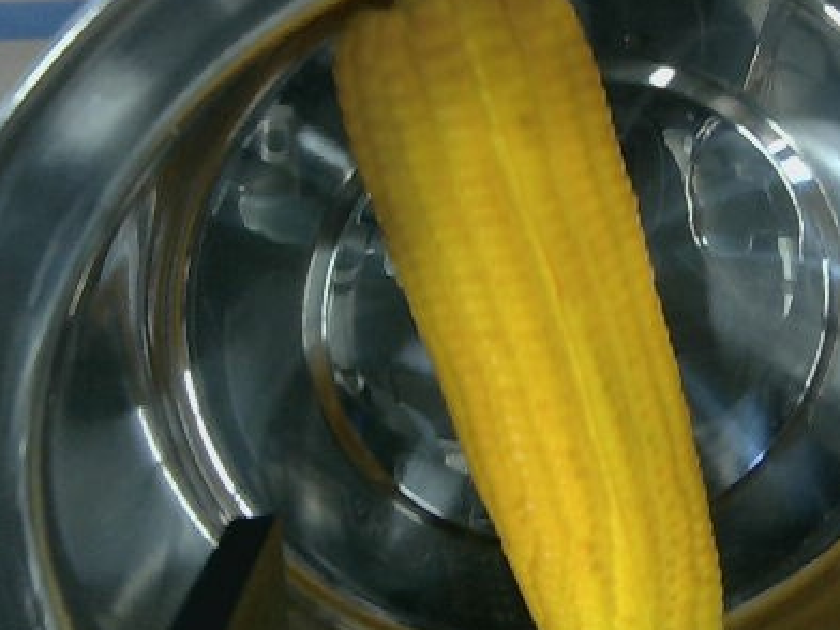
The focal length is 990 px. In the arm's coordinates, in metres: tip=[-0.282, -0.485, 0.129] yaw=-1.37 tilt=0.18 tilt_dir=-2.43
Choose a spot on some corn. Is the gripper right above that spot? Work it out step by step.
Corn: at (478, 123)
Spot straight below the gripper: (547, 424)
Error right in the image ≈ -0.012 m
Error up in the image ≈ 0.061 m
Image right, in the arm's axes = (cos(yaw), sin(yaw)) = (cos(-1.37), sin(-1.37)) = (0.199, -0.980)
Image up, in the arm's axes = (-sin(yaw), cos(yaw)) = (0.980, 0.199)
Move = error right × image right + error up × image up = -0.012 × (0.199, -0.980) + 0.061 × (0.980, 0.199) = (0.057, 0.024) m
Goal = tip + move = (-0.282, -0.485) + (0.057, 0.024) = (-0.225, -0.461) m
Distance to move = √(0.057² + 0.024²) = 0.062 m
Lined up (within 0.02 m)? 0.062 ≥ 0.02, so no
